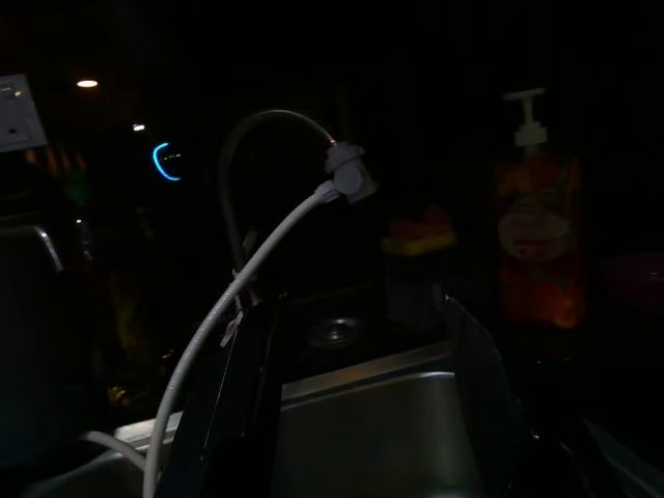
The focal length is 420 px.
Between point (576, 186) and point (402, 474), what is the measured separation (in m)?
0.377

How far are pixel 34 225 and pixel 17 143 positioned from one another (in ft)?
0.745

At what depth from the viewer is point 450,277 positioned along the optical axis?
0.518 metres

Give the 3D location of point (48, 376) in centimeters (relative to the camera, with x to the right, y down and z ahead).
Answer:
(-27.1, 13.2, 40.2)

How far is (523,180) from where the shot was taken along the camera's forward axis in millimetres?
451

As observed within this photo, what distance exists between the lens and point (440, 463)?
1.572 feet

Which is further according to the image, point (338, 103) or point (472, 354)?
point (338, 103)

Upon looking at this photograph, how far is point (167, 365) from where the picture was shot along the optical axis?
1.702 ft

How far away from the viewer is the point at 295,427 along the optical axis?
1.517ft

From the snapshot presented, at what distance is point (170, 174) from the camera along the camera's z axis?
1.699 feet

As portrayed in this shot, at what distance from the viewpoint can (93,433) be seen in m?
0.431

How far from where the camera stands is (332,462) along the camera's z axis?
47.1 cm

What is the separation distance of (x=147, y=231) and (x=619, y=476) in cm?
53.0

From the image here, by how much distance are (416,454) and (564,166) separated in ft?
1.181

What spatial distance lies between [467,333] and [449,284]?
1.468 feet

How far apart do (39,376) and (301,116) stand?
1.167ft

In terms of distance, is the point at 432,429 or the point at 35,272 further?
the point at 432,429

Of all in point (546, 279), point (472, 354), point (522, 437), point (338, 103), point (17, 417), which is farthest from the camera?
point (338, 103)

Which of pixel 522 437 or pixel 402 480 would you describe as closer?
pixel 522 437

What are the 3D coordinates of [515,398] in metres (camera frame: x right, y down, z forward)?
(0.031, 0.027, 0.070)

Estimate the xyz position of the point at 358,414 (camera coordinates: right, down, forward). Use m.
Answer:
(0.033, 0.197, 0.469)

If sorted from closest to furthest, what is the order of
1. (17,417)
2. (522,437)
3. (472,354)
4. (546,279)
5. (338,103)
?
(522,437), (472,354), (17,417), (546,279), (338,103)

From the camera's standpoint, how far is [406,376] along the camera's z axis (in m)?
0.480
